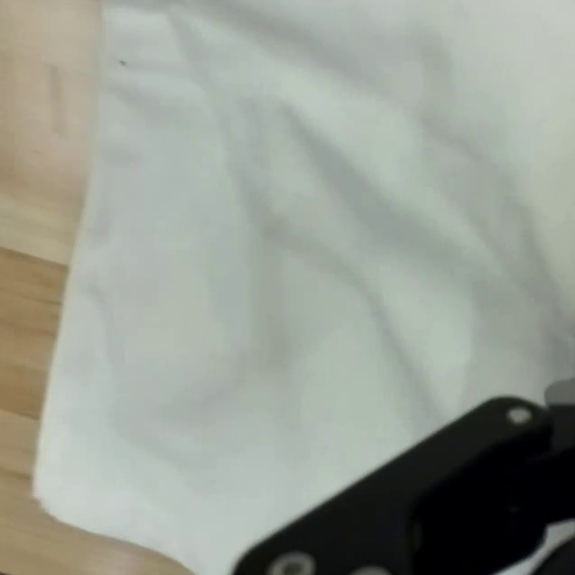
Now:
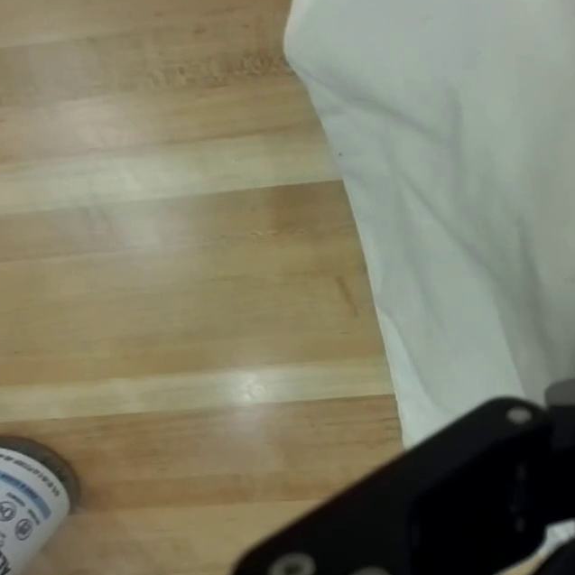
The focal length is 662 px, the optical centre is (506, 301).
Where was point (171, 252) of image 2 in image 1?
out of view
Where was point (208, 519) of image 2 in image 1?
out of view
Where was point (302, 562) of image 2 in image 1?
on the gripper
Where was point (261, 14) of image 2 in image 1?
out of view
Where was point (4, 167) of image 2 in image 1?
out of view
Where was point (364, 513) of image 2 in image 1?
on the gripper
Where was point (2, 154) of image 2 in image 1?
out of view
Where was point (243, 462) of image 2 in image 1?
out of view
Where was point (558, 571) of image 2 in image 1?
on the gripper
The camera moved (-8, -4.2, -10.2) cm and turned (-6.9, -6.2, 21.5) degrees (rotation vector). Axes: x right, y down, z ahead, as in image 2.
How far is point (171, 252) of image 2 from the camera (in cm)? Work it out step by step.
Match in image 1: out of view, so can't triangulate
Depth by eye ≈ 35.3 cm
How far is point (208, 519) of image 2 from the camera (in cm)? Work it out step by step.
Match in image 1: out of view, so can't triangulate
Depth by eye ≈ 45.1 cm
